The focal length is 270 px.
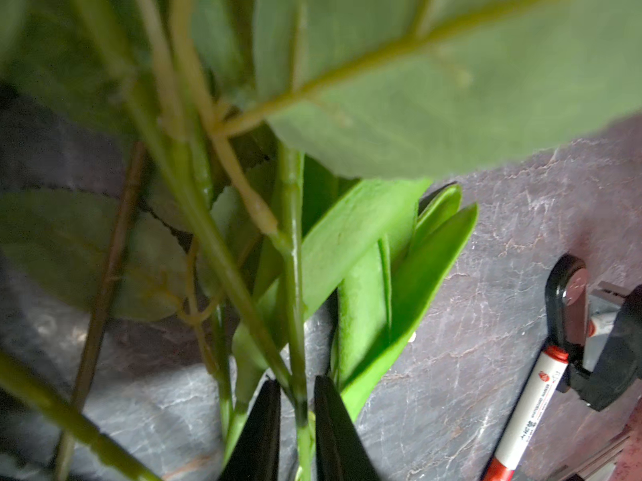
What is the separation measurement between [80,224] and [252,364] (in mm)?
61

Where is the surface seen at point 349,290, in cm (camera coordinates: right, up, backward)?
(0.9, -1.6, -9.5)

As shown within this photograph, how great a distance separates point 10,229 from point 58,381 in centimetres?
4.5

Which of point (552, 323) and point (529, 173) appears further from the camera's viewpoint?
point (552, 323)

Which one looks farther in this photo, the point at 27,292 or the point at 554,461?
the point at 554,461

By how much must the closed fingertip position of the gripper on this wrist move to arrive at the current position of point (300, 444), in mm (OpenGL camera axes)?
(1, -19, -3)

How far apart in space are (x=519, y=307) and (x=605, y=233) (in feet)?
0.36

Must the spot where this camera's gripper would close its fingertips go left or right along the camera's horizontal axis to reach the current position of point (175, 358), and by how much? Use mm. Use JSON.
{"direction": "left", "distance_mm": 44}

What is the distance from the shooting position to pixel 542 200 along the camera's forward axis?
0.18 metres

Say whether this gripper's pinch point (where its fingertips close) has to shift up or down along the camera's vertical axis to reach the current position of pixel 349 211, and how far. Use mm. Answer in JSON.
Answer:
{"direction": "up", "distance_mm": 57}

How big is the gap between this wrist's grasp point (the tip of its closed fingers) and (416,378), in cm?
10.3

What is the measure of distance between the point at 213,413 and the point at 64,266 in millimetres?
75

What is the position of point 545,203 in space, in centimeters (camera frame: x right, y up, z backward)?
(14.1, 2.2, -18.5)

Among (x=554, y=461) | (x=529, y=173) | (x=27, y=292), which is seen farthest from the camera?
(x=554, y=461)

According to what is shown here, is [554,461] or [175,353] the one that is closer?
[175,353]

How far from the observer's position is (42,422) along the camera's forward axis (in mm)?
76

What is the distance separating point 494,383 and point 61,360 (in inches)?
10.53

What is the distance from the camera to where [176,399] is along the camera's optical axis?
3.80 inches

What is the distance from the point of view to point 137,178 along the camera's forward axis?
7.0 centimetres

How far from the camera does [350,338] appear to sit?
103 mm

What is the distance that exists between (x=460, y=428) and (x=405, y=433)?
0.07 m

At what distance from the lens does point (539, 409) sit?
0.24 metres

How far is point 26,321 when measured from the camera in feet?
0.22

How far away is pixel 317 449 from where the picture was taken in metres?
0.08

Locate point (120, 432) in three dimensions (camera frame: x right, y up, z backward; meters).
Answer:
(-0.071, -0.063, -0.090)

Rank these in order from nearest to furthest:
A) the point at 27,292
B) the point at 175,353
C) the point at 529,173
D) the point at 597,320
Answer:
1. the point at 27,292
2. the point at 175,353
3. the point at 529,173
4. the point at 597,320

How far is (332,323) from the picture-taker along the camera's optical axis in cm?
12.4
